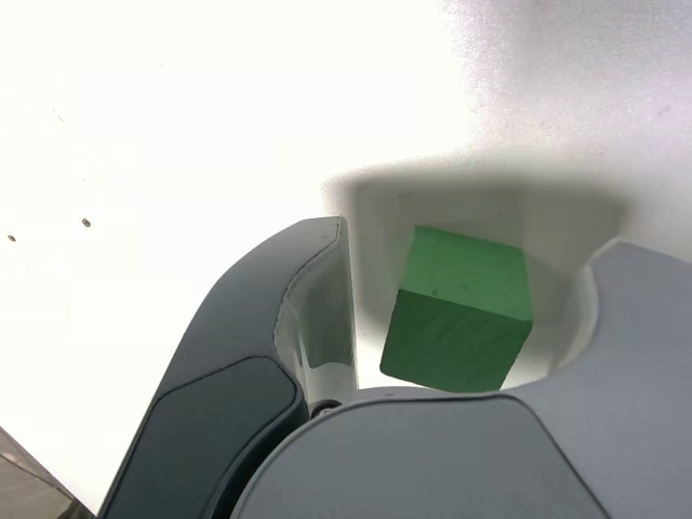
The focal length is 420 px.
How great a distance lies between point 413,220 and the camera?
0.511 ft

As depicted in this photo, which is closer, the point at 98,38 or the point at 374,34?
the point at 374,34

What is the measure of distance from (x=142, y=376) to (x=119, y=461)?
145 mm

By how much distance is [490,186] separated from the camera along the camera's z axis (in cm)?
14.1

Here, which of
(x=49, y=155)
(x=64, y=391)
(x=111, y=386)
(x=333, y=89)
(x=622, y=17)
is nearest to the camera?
(x=622, y=17)

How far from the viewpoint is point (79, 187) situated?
0.626 ft

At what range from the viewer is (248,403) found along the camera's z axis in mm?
67

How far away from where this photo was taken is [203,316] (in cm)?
8.6

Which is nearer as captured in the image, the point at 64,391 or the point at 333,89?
the point at 333,89

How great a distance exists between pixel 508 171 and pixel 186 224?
13.3 cm

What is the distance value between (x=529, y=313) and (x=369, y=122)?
0.08 metres

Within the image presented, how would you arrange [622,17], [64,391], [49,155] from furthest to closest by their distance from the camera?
[64,391] → [49,155] → [622,17]

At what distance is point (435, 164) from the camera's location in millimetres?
142

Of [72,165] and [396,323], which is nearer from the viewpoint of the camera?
[396,323]

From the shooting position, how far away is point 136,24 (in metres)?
0.14

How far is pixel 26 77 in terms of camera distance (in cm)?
16.5

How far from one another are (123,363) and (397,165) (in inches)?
8.76

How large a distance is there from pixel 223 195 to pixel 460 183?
0.306ft

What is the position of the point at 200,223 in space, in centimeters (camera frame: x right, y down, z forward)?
(-6.2, -1.6, 18.4)

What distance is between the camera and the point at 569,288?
155 millimetres

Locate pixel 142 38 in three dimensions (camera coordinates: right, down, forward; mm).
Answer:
(-69, -76, 144)

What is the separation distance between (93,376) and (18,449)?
0.693 feet

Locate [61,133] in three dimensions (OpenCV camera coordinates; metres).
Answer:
(-0.119, -0.053, 0.176)
